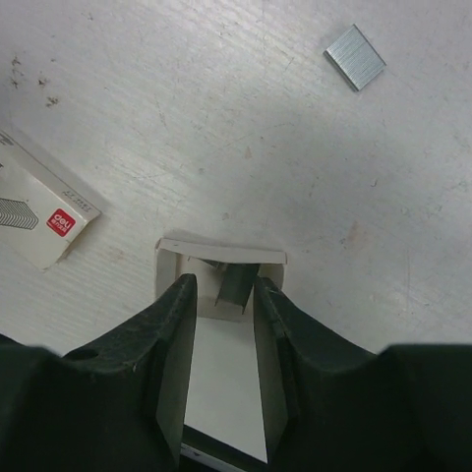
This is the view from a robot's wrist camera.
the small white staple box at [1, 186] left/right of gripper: Left
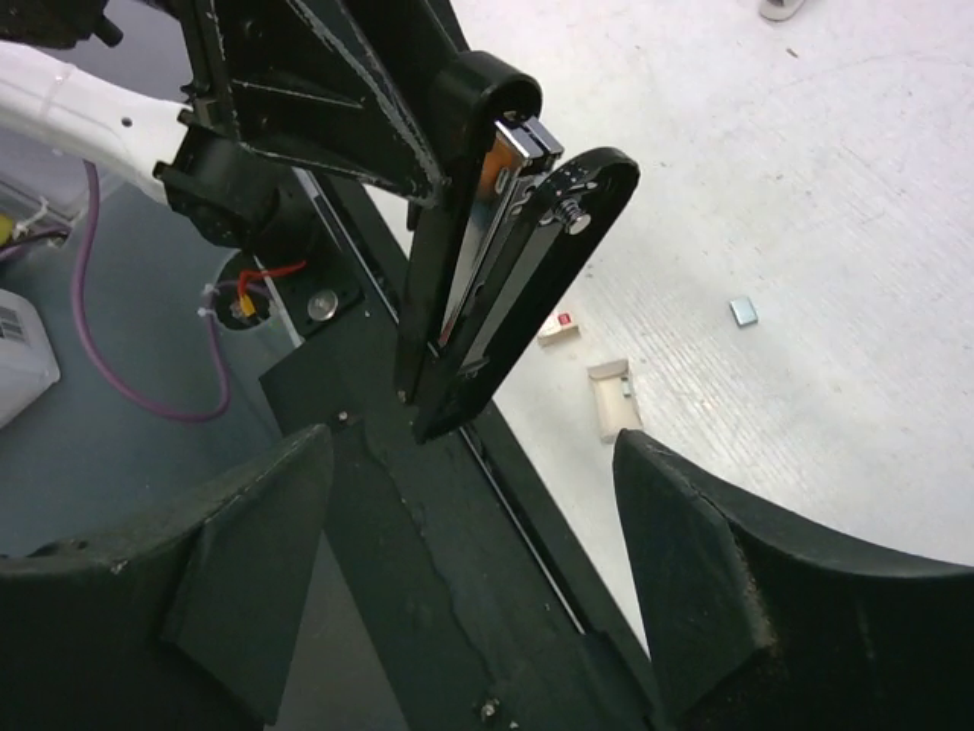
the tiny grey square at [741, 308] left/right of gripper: Right
